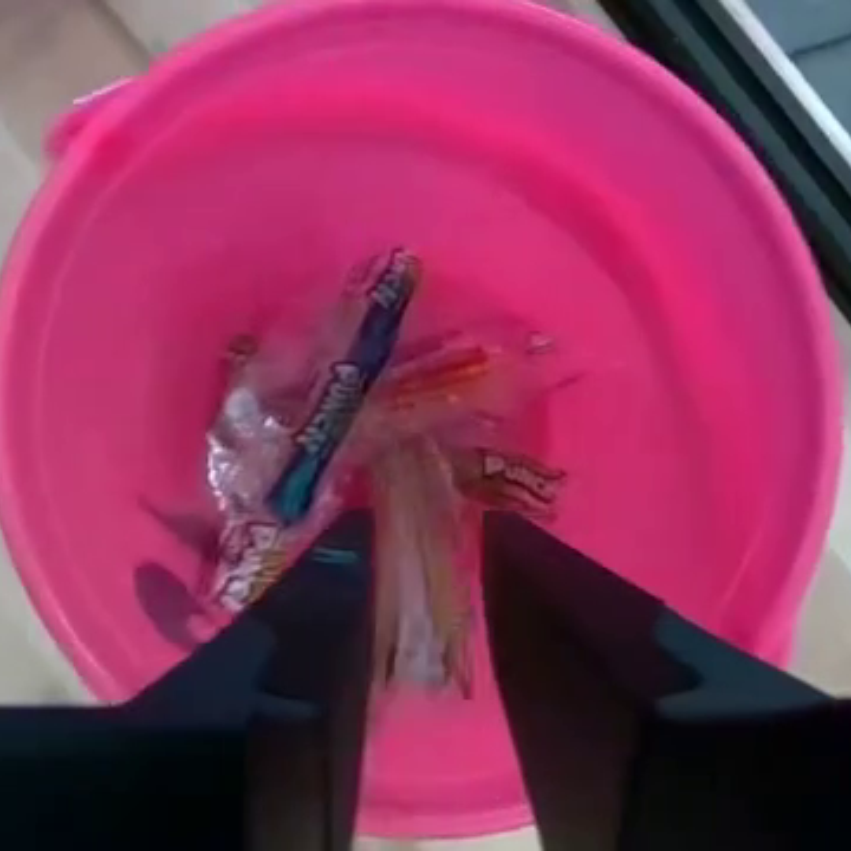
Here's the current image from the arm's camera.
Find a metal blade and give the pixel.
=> No metal blade in view.
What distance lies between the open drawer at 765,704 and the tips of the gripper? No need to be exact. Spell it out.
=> Open drawer not visible.
